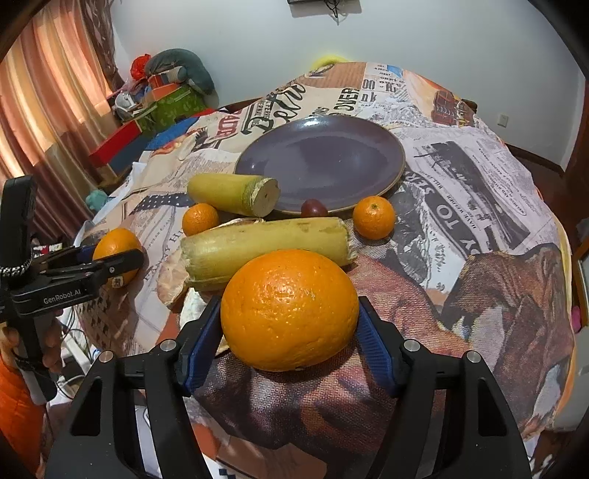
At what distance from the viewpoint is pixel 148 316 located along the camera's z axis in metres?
0.16

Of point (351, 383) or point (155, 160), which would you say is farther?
point (155, 160)

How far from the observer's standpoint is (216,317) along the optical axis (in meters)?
0.10

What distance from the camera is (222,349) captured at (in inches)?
5.00

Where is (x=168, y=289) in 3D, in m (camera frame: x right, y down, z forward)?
(-0.089, 0.033, 0.152)

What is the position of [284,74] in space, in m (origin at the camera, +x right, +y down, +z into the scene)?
(-0.025, -1.128, 1.214)

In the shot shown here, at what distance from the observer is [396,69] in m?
0.46

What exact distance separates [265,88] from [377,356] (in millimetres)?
1703

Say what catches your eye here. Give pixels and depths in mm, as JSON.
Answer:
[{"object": "dark red fruit", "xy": [313, 209], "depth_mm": 169}, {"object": "empty purple plate", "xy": [324, 162], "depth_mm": 250}]

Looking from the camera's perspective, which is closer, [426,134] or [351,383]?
[351,383]

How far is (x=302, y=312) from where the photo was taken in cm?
8.1

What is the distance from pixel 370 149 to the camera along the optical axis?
23.6 cm

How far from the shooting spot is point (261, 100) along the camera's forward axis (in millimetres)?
425

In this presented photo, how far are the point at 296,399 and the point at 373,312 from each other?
0.213 feet

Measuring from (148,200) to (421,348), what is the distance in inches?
13.22

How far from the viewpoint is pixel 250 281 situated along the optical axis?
0.09 metres

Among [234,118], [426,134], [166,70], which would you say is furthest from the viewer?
[166,70]

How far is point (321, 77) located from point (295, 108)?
0.606ft
